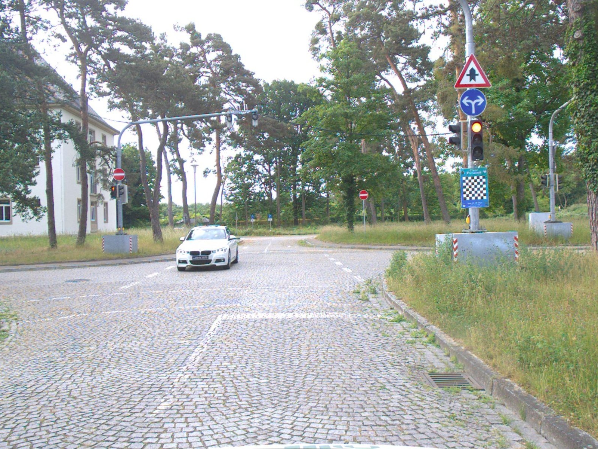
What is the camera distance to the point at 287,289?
1414 cm

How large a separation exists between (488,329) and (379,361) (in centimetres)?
156

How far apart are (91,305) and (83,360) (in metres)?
5.85

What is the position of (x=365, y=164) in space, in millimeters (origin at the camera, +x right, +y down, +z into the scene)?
(4496, -3847, 40760)

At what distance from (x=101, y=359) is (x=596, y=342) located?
5333 mm

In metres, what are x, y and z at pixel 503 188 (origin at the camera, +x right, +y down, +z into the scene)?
(14.41, -2.44, 42.54)

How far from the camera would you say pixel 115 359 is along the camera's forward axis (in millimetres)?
7109

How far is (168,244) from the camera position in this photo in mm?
35789

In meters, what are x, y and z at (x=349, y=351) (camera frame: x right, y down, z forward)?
(0.61, 1.47, 7.36)

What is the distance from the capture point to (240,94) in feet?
192

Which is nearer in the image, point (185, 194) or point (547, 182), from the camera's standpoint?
point (547, 182)

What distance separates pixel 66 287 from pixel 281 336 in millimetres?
10704

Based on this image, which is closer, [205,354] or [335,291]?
[205,354]

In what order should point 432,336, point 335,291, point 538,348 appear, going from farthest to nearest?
point 335,291, point 432,336, point 538,348

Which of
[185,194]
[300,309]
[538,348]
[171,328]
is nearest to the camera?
[538,348]

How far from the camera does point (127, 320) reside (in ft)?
33.5

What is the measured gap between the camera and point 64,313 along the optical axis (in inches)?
472

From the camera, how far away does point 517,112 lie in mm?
39181

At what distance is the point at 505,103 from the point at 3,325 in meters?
35.6

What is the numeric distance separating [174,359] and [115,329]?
257cm

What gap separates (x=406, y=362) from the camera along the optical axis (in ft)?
22.5

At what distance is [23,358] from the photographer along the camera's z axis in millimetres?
7763

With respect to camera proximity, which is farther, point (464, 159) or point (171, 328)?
point (464, 159)
